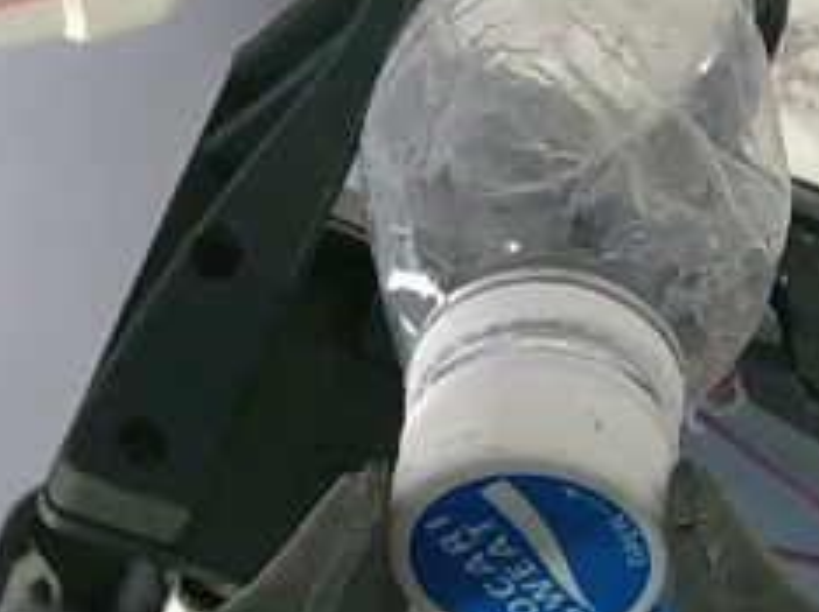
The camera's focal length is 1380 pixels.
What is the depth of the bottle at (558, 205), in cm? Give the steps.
Physical span ≈ 5.4 cm
Endpoints: (368, 221), (790, 186)
Span in the image = sqrt((790 - 368)^2 + (221 - 186)^2) = 423 px
Depth = focal length * physical span / span in the image = 1380 * 5.4 / 423 = 17.6 cm
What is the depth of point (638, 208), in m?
0.17
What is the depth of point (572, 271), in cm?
15.8
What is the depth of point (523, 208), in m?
0.17
